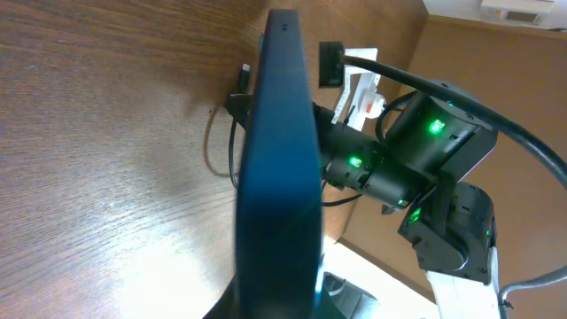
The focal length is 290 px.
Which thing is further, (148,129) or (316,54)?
(316,54)

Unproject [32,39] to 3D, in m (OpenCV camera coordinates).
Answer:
(-0.141, -0.068, 0.160)

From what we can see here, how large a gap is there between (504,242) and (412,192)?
31.28 inches

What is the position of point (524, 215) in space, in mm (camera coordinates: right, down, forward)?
(669, 154, 790)

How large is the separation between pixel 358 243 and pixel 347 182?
92.1cm

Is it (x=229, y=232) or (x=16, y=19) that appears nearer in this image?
(x=16, y=19)

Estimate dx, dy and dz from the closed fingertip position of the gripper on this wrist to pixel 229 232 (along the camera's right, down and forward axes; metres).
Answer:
(-0.077, 0.070, 0.318)

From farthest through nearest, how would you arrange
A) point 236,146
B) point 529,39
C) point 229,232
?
point 529,39, point 229,232, point 236,146

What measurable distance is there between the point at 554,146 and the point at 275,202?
979 millimetres

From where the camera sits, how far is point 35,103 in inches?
6.76

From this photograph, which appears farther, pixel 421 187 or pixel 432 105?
pixel 421 187

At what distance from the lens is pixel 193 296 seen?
0.402 metres

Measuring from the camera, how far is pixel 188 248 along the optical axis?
349 mm

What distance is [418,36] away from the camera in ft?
2.833

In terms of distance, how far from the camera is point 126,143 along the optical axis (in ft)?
0.754

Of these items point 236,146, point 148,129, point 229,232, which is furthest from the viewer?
point 229,232

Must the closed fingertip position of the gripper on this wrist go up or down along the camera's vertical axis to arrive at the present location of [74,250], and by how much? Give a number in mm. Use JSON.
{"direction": "down", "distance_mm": 39}

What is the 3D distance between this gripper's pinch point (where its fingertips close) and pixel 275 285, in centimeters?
3.7

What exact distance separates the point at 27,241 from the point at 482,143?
33.5 cm

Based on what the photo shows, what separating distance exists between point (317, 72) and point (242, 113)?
197mm

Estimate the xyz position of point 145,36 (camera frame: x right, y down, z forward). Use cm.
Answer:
(-10.2, -9.1, 20.9)

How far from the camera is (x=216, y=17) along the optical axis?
0.253 metres

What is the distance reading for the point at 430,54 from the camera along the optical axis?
2.917ft

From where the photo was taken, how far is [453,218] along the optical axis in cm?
24.1

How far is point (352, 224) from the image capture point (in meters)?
1.123

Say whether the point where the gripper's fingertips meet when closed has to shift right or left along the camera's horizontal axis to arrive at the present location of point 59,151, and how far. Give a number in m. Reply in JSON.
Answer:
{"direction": "left", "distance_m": 0.151}

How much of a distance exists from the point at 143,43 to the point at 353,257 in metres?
1.090
